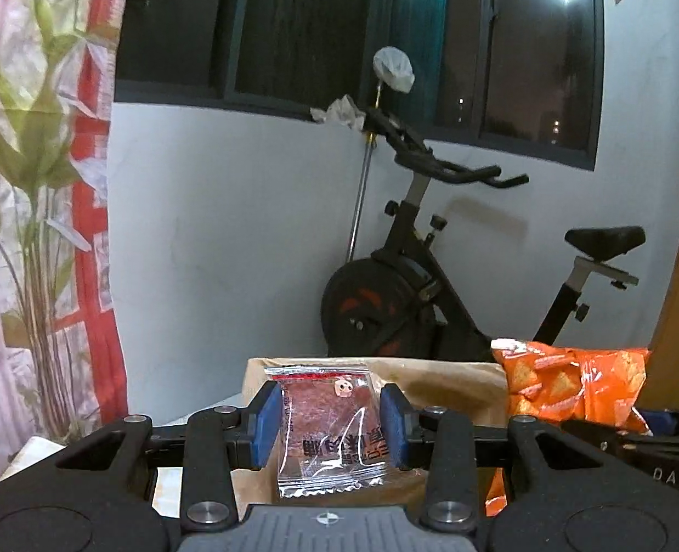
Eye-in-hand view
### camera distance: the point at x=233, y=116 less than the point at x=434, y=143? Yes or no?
Yes

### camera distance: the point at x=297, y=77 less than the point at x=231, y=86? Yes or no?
No

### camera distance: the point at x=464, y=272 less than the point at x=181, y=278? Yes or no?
No

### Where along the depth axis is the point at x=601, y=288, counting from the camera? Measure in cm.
115cm

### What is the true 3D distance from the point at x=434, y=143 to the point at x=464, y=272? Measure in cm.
52cm

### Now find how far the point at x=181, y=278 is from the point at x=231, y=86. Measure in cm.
63cm

